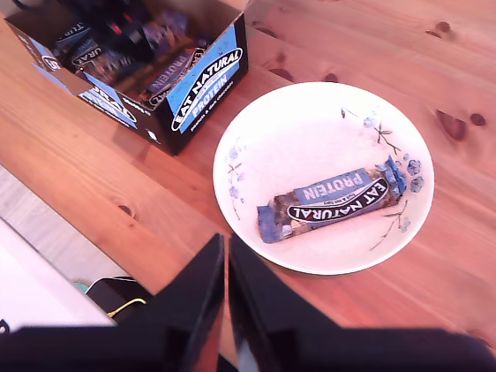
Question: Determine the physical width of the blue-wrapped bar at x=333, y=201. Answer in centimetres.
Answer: I'd say 3.9 centimetres.

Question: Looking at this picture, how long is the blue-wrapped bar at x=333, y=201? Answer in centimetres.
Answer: I'd put the blue-wrapped bar at x=333, y=201 at 13.5 centimetres.

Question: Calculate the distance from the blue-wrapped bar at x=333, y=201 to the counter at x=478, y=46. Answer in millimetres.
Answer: The distance is about 266 millimetres.

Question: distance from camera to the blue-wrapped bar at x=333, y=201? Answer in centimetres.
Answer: 35.5 centimetres.

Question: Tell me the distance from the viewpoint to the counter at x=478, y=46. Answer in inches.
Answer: Depth: 17.6 inches.

